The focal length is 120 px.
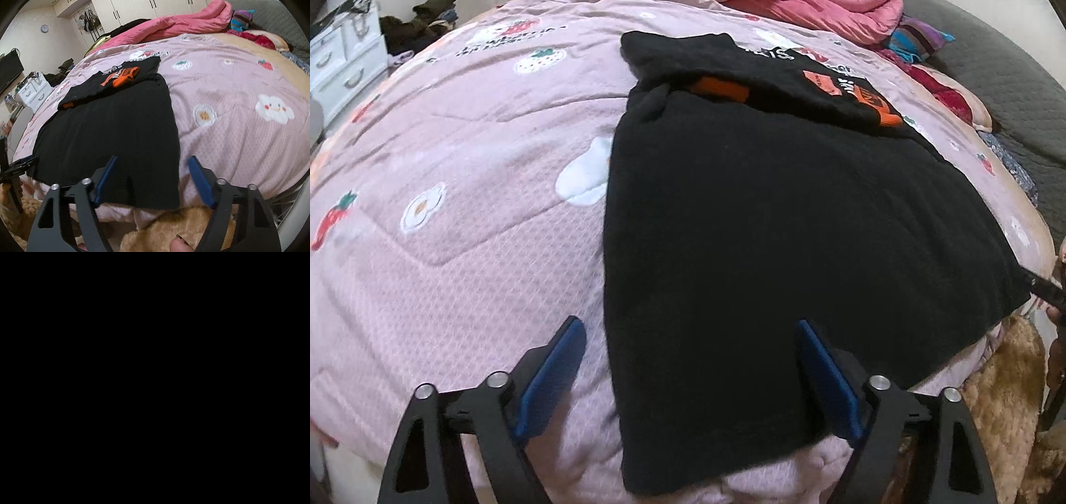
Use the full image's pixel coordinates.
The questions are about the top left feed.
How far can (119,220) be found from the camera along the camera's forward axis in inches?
4.94

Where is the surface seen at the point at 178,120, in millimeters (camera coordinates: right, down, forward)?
(33, -9, 156)

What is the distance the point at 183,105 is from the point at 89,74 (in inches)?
22.15

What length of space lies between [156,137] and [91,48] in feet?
4.868

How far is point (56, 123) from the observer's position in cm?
27.2

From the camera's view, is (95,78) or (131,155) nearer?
(131,155)

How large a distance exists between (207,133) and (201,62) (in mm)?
259

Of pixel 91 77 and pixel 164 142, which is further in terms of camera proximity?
pixel 91 77

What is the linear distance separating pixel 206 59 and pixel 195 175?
0.338 meters

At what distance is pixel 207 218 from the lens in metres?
0.090

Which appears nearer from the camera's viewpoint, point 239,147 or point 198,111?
point 239,147

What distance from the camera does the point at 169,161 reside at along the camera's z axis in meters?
0.119

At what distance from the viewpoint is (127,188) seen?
0.117 m

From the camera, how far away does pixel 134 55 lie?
20.76 inches

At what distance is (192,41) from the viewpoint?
49.8cm

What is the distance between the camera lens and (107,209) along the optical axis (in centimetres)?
12.5

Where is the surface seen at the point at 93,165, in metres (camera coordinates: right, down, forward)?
(-0.085, 0.054, 0.144)
